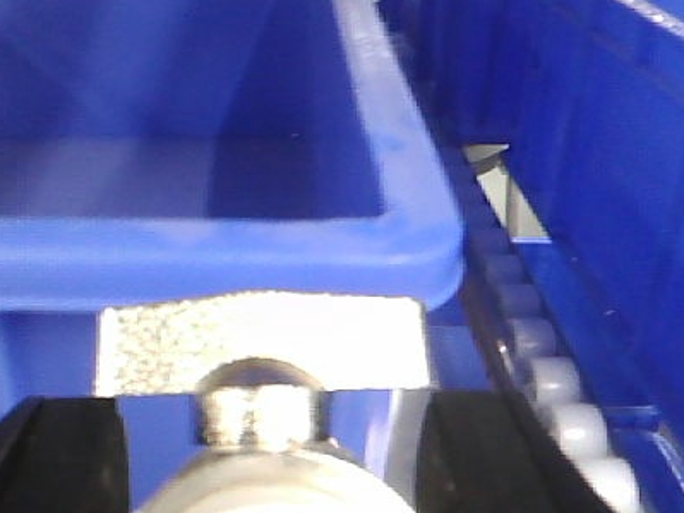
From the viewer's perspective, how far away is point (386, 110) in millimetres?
254

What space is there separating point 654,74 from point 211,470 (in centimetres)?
34.4

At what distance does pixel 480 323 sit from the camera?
0.50m

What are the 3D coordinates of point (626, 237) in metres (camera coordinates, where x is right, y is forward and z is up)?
(0.138, 0.433, 0.010)

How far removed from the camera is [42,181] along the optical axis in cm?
57.3

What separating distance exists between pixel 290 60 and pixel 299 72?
0.01 meters

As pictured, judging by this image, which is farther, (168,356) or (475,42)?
(475,42)

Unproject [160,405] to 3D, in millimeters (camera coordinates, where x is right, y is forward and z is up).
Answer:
(-51, 238, -42)

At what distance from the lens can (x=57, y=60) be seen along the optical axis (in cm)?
60.4

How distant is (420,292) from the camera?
0.629 feet

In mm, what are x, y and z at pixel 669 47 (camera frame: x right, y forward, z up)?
(137, 369, 89)

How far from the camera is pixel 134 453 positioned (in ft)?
0.79

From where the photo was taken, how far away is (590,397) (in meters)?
0.43

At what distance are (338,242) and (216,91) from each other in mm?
465

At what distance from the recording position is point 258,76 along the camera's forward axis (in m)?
0.62

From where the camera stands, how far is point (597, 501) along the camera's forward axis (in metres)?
0.09

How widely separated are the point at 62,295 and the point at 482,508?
0.392ft

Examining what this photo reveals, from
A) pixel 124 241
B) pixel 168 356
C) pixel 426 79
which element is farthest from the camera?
pixel 426 79

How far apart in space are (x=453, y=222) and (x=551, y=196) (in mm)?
360

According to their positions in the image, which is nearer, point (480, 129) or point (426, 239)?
point (426, 239)

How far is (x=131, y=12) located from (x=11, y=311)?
45.7cm

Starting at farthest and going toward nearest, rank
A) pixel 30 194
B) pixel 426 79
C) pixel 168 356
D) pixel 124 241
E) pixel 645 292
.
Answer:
pixel 426 79 → pixel 30 194 → pixel 645 292 → pixel 124 241 → pixel 168 356

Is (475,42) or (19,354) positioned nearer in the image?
(19,354)
